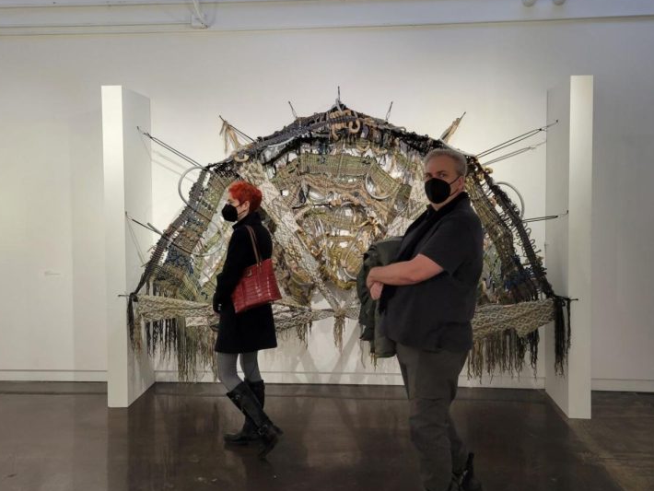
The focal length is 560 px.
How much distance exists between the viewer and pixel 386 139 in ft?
11.3

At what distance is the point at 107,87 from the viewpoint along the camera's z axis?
3255 millimetres

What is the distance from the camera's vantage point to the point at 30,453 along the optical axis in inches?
110

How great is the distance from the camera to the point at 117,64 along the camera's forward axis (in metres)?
3.69

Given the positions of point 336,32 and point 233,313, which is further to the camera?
point 336,32

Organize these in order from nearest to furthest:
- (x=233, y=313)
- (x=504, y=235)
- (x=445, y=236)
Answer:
(x=445, y=236) → (x=233, y=313) → (x=504, y=235)

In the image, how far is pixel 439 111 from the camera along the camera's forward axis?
3574mm

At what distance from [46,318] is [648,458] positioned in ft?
12.0

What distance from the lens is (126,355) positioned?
10.9ft

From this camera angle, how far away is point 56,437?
2.98m

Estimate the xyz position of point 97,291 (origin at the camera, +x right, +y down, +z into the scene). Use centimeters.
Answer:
(-156, 31, 379)

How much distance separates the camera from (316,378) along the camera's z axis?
370cm

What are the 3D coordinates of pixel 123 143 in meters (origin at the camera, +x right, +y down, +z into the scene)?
(-1.21, -0.61, 3.29)

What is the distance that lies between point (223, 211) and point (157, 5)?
1.81m

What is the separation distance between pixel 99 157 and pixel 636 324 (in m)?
3.65

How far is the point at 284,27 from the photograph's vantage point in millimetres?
3577

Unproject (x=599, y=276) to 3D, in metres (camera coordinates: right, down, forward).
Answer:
(1.74, 0.20, 3.56)

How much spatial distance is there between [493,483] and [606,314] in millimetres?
1652

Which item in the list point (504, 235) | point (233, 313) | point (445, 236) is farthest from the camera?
point (504, 235)

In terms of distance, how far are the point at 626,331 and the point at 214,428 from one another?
2.60m

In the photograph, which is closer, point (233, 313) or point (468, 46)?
point (233, 313)

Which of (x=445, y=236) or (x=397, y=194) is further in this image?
(x=397, y=194)

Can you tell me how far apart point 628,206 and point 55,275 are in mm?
3781
